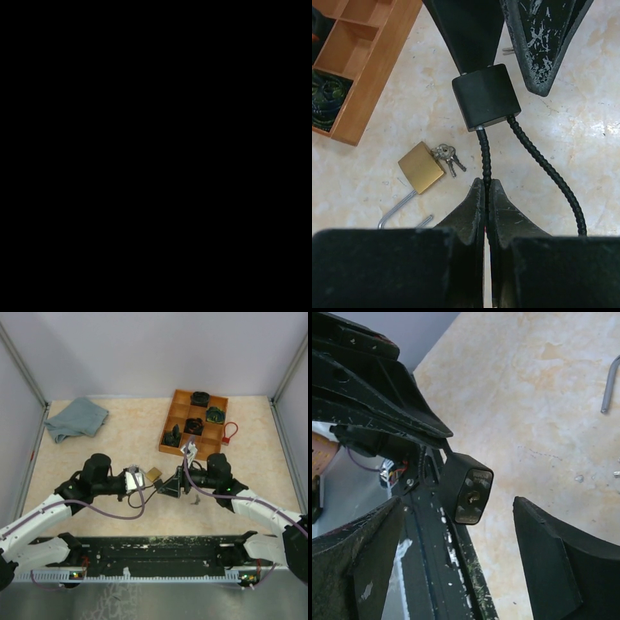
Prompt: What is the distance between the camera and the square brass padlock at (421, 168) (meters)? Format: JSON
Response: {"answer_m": 0.331}

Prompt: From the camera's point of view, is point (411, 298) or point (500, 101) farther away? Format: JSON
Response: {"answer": "point (500, 101)"}

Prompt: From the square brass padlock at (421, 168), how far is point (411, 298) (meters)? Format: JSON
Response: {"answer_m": 0.306}

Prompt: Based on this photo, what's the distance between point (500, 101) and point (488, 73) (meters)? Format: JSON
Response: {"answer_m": 0.017}

